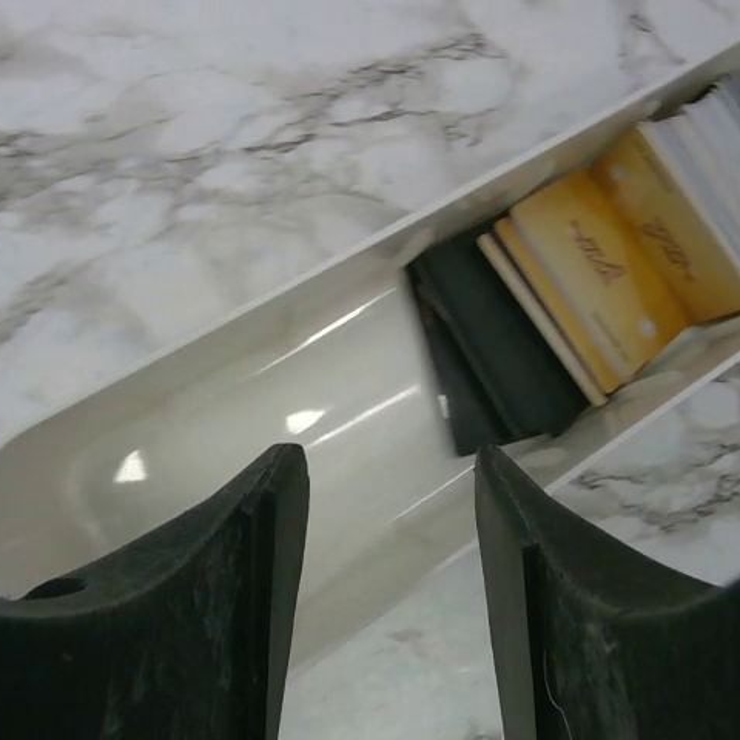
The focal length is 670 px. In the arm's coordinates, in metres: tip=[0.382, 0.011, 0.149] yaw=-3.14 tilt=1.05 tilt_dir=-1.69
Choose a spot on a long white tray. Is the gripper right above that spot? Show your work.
Long white tray: pixel (218, 401)
Spot straight below the gripper: (338, 472)
Gap right in the image ≈ -0.049 m
Gap up in the image ≈ 0.028 m
Image right, in the arm's axes = (cos(yaw), sin(yaw)) = (cos(-3.14), sin(-3.14)) = (-1.000, -0.002)
Image up, in the arm's axes = (-sin(yaw), cos(yaw)) = (0.002, -1.000)
Move = gap right × image right + gap up × image up = -0.049 × (-1.000, -0.002) + 0.028 × (0.002, -1.000) = (0.049, -0.028) m
Goal = tip + move = (0.382, 0.011) + (0.049, -0.028) = (0.431, -0.017) m
Length of the move = √(0.049² + (-0.028)²) = 0.056 m
Lined up (within 0.02 m)? 0.056 ≥ 0.02, so no
